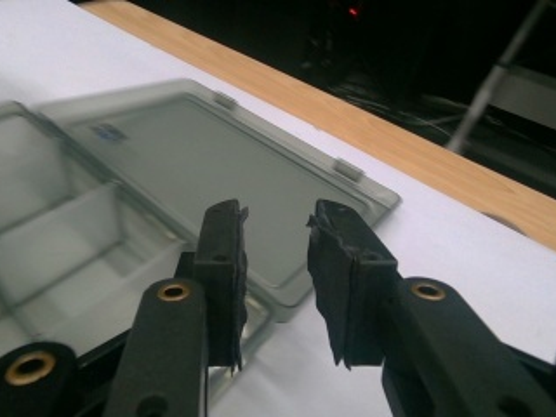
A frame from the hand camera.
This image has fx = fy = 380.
<question>Which one is deeper in the image, the surface at [351, 233] or the surface at [167, 106]?
(A) the surface at [167, 106] (B) the surface at [351, 233]</question>
<answer>(A) the surface at [167, 106]</answer>
<question>Estimate the camera's range to the surface at [169, 25].
(A) 1.435 m (B) 0.829 m (C) 0.479 m (D) 0.277 m</question>
<answer>(C) 0.479 m</answer>
<question>How far does the camera sit from the surface at [0, 49]?
(A) 0.665 m (B) 0.327 m (C) 2.757 m (D) 1.355 m</question>
<answer>(B) 0.327 m</answer>
<question>Which is nearer in depth, the surface at [397, 216] or the surface at [89, 169]?
(A) the surface at [89, 169] (B) the surface at [397, 216]</question>
<answer>(A) the surface at [89, 169]</answer>
<question>Looking at this photo, what's the depth of the surface at [287, 325]?
(A) 0.184 m (B) 0.292 m (C) 0.116 m (D) 0.465 m</question>
<answer>(A) 0.184 m</answer>
